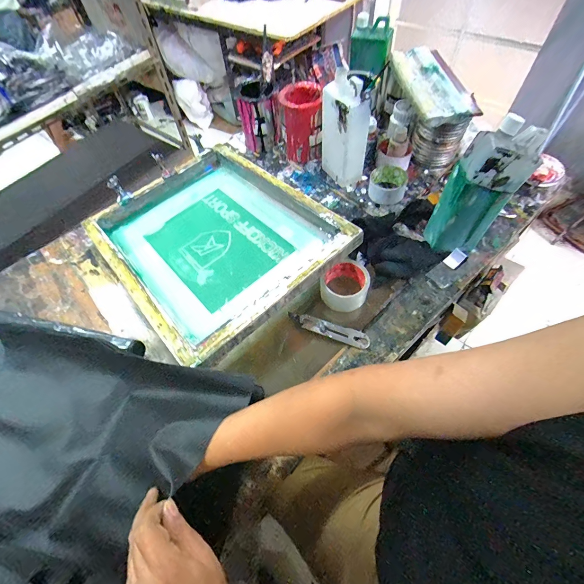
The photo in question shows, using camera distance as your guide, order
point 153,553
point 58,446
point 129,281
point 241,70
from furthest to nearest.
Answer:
point 241,70 > point 129,281 > point 58,446 > point 153,553

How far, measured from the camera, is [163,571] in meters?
0.271

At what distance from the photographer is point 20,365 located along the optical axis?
0.520 m

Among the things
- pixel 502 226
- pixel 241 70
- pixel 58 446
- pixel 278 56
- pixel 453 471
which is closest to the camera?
pixel 453 471

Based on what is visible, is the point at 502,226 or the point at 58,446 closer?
the point at 58,446

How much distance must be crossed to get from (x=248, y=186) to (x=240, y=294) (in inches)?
12.84

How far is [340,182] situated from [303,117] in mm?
170

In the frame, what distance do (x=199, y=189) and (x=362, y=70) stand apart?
1.659ft

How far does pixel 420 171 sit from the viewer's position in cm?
75.4

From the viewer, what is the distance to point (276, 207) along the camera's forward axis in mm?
701

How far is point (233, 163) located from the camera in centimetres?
77.9

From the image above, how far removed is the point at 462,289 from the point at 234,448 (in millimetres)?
522

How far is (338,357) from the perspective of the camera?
21.42 inches

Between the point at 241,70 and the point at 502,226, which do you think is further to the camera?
the point at 241,70

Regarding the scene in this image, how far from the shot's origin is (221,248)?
2.153ft

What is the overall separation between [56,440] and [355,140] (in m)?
0.781

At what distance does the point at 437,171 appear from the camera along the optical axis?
0.751m

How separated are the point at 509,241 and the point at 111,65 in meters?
1.387

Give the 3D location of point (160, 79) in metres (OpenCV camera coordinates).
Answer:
(-0.547, -0.885, 1.264)

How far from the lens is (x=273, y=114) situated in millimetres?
795

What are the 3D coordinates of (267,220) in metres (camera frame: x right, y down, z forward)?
(-0.055, -0.162, 0.690)

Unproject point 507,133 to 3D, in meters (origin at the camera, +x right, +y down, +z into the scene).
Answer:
(0.318, -0.234, 0.448)

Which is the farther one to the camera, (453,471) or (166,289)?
(166,289)
